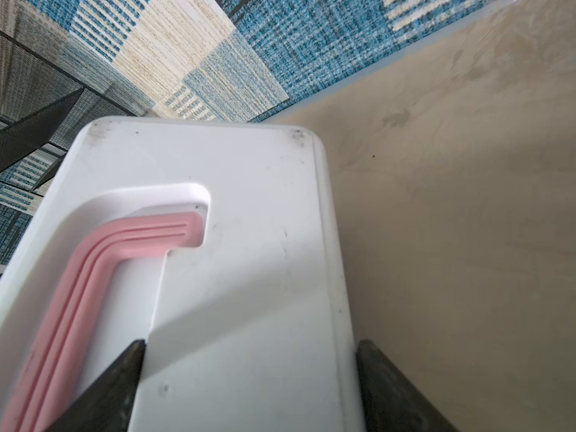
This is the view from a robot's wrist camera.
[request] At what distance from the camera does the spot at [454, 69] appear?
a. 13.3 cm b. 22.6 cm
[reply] b.
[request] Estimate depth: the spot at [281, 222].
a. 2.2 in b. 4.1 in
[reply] b.
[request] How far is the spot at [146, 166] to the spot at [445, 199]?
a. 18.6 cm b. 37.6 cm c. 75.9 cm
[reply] a.
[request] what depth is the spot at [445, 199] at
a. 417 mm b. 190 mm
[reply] b.
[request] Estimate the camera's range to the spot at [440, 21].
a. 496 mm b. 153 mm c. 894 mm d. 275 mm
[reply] d.
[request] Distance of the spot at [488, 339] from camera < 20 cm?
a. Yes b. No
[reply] a.
